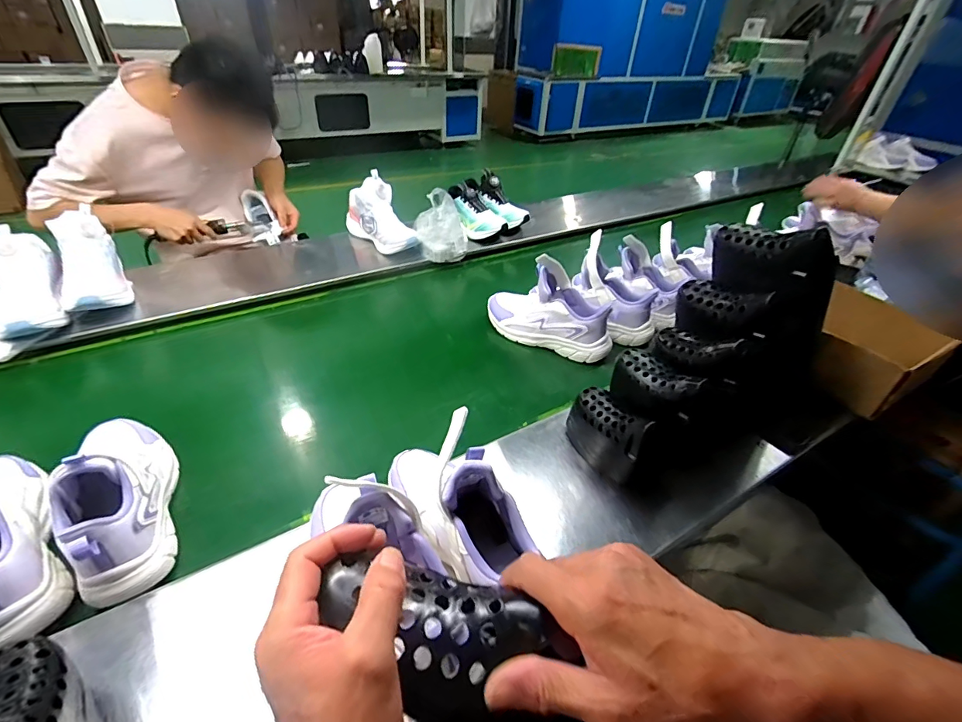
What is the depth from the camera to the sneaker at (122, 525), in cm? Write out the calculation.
Edges: (115, 418), (115, 605)
Actual size parallel to the image plane ≈ 21.5 cm
Apparent size = 605 - 418 = 187 px
Focal length ≈ 440 px
Depth = focal length * actual size / apparent size = 440 * 21.5 / 187 = 50.6 cm
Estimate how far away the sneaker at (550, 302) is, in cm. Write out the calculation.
Edges: (506, 292), (590, 364)
Actual size parallel to the image plane ≈ 20.9 cm
Apparent size = sqrt((590 - 506)^2 + (364 - 292)^2) = 111 px
Depth = focal length * actual size / apparent size = 440 * 20.9 / 111 = 82.8 cm
